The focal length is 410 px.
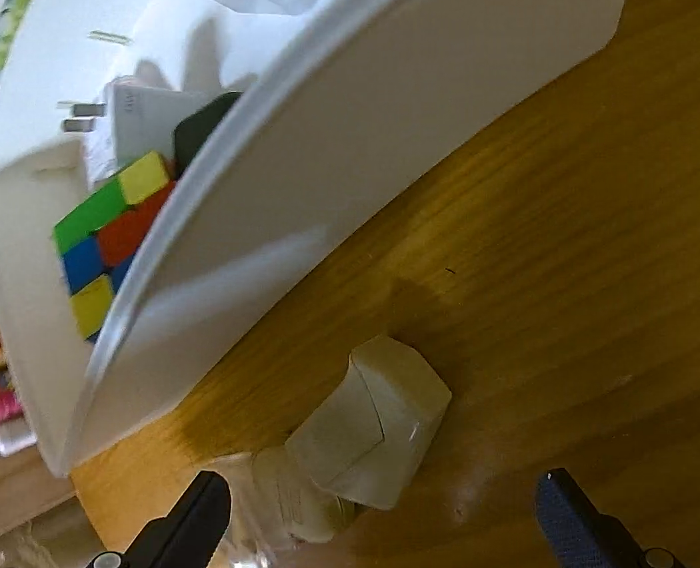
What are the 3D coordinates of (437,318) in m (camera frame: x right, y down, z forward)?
(0.027, 0.010, 0.125)

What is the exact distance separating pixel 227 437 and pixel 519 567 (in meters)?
0.15

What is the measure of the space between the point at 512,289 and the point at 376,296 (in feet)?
0.15

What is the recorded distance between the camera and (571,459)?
0.338 ft

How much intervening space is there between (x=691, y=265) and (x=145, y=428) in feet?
0.99

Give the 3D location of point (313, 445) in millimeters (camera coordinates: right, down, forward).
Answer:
(-12, 51, 125)

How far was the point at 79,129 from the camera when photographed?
13.5 cm

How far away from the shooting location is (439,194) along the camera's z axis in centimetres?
12.1

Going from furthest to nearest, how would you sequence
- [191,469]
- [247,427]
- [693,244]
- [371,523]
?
[191,469], [247,427], [371,523], [693,244]

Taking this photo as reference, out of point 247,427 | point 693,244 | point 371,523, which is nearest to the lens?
point 693,244

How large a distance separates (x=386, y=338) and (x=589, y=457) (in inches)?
2.92

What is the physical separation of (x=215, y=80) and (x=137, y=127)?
4.8 cm

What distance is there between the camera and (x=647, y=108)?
84mm

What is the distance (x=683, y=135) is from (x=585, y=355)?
0.232 feet

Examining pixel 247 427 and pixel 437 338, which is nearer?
pixel 437 338

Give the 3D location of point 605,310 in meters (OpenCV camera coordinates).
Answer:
(0.069, 0.005, 0.097)

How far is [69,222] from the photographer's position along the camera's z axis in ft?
0.41

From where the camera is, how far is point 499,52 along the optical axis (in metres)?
0.07

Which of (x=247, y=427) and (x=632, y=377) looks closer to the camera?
(x=632, y=377)

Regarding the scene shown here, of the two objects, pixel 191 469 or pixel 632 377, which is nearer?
pixel 632 377

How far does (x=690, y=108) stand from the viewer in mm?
76

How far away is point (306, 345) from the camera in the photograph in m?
0.15

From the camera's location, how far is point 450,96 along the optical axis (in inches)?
3.08
